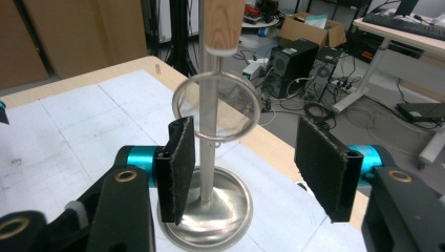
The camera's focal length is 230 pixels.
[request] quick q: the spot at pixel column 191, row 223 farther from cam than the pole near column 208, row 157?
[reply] Yes
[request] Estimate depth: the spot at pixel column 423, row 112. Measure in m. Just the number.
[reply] 1.635
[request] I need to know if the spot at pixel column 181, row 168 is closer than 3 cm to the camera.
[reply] No
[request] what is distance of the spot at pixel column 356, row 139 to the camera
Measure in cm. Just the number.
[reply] 145.7
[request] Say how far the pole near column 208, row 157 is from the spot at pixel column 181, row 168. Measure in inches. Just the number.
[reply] 8.0
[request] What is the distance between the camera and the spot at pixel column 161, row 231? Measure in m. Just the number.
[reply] 0.322
